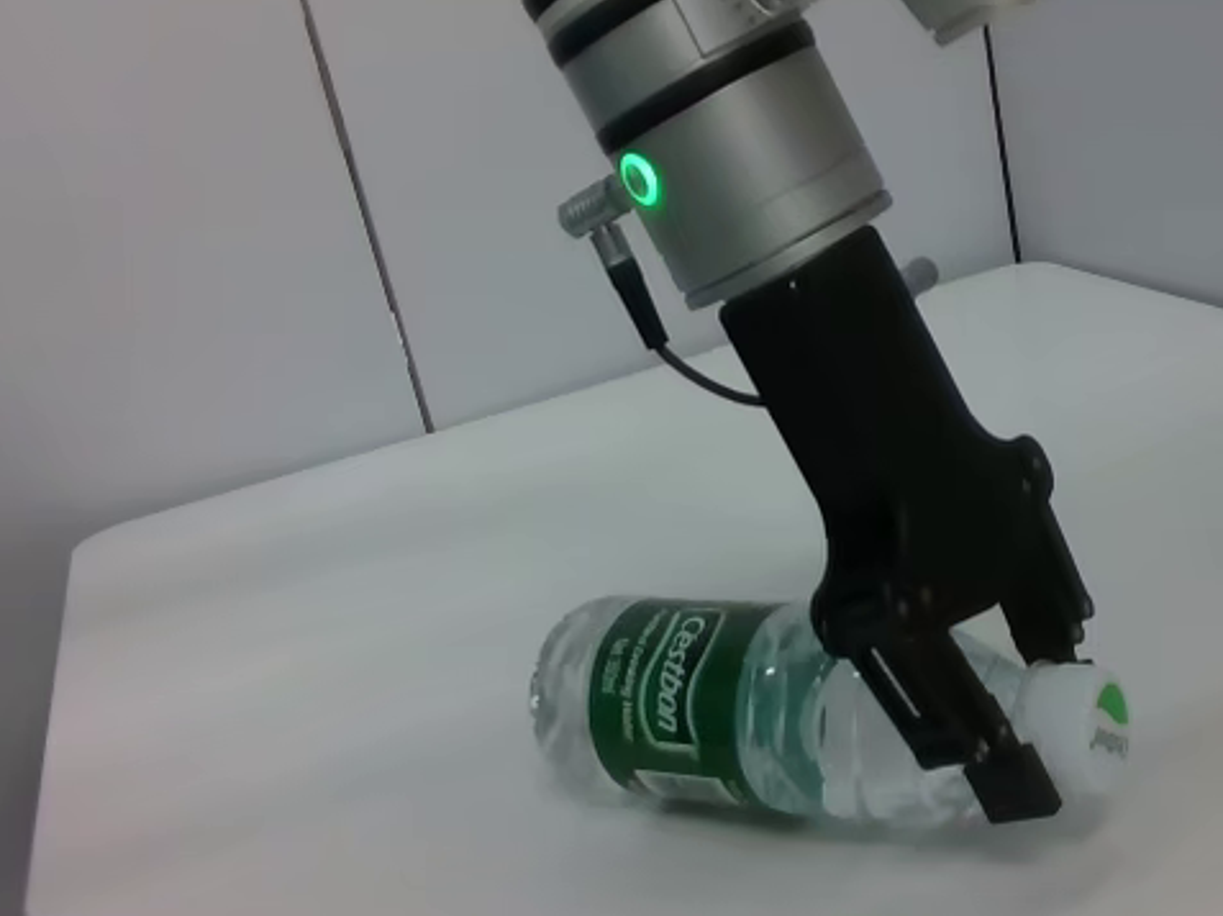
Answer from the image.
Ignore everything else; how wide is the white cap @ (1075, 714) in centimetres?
2.7 centimeters
